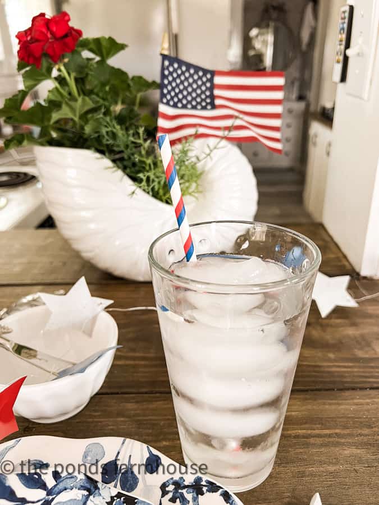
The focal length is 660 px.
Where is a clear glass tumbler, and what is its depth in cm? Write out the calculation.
Position in the image: (232, 340)
Edges: (229, 488), (234, 221)
Size in pixels = √((234 − 229)² + (488 − 221)²) = 267 px
Real size ≈ 14.5 cm
Distance = focal length × real size ÷ size in pixels = 660 × 14.5 ÷ 267 = 35.8 cm
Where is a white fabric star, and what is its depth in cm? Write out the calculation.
Position in the image: (74, 308)
Edges: (51, 312), (112, 300)
Size in pixels = √((112 − 51)² + (312 − 300)²) = 62 px
Real size ≈ 4.4 cm
Distance = focal length × real size ÷ size in pixels = 660 × 4.4 ÷ 62 = 46.8 cm
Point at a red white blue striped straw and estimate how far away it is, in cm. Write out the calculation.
Position in the image: (176, 197)
Edges: (161, 135), (192, 261)
Size in pixels = √((192 − 161)² + (261 − 135)²) = 130 px
Real size ≈ 7.5 cm
Distance = focal length × real size ÷ size in pixels = 660 × 7.5 ÷ 130 = 38.1 cm
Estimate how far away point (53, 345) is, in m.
0.464
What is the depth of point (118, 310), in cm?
53.8
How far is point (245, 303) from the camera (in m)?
0.328
